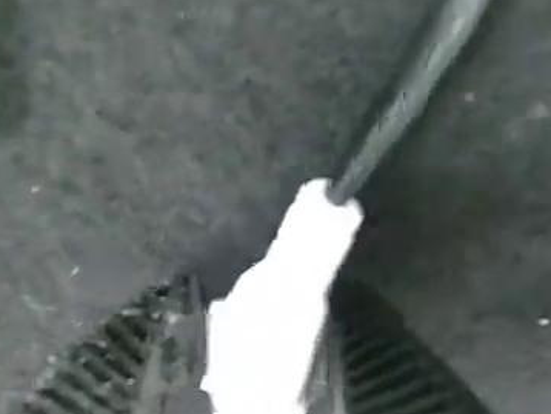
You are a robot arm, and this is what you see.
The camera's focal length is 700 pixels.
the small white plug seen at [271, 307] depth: 11 centimeters
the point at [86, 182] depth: 11 centimeters
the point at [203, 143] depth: 10 centimeters
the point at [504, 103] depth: 10 centimeters
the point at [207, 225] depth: 11 centimeters
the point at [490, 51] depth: 9 centimeters
